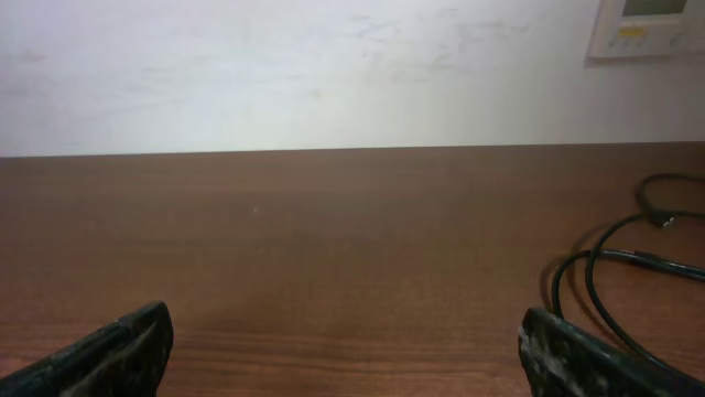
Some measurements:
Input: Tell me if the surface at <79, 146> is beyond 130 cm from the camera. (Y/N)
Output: N
